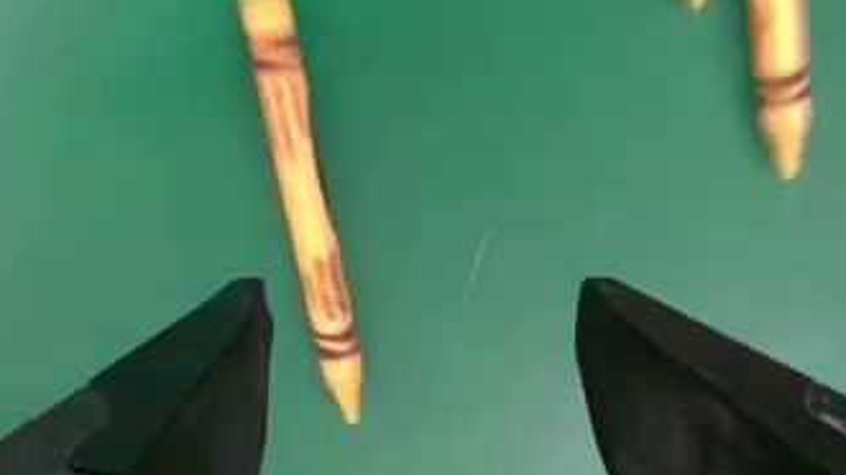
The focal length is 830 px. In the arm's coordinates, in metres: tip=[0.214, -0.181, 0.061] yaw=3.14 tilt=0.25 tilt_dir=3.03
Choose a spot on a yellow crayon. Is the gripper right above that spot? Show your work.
Yellow crayon: pixel (300, 195)
Where the gripper would land: (331, 177)
Error right in the picture ~ -0.007 m
Error up in the picture ~ -0.002 m
Picture right, in the arm's axes = (cos(yaw), sin(yaw)) = (cos(3.14), sin(3.14)) = (-1.000, 0.002)
Picture up, in the arm's axes = (-sin(yaw), cos(yaw)) = (-0.002, -1.000)
Move = error right * picture right + error up * picture up = -0.007 * (-1.000, 0.002) + (-0.002) * (-0.002, -1.000) = (0.007, 0.002) m
Goal = tip + move = (0.214, -0.181) + (0.007, 0.002) = (0.221, -0.179) m
Distance to move = sqrt(0.007**2 + 0.002**2) = 0.007 m
Lined up (within 0.02 m)? 0.007 < 0.02, so yes
